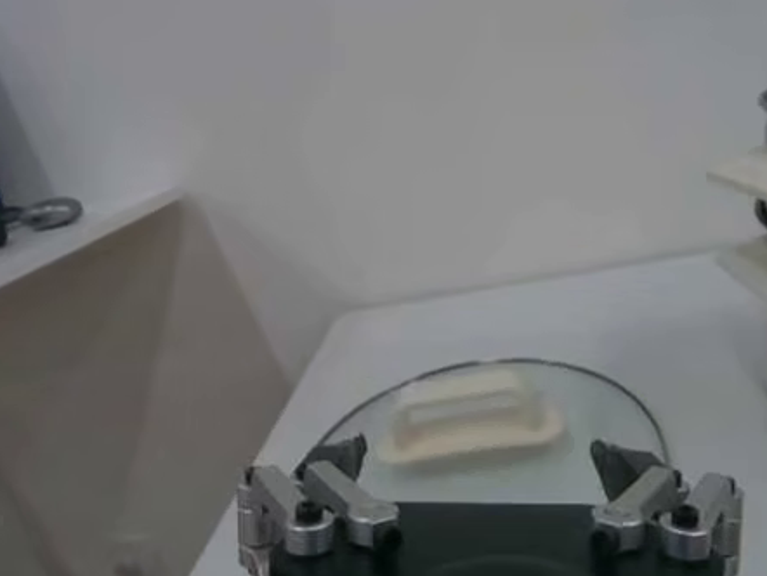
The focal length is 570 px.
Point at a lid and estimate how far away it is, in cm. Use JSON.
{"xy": [481, 432], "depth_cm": 41.6}
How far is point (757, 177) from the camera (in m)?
0.304
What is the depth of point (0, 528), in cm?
102.5
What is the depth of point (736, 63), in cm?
62.3
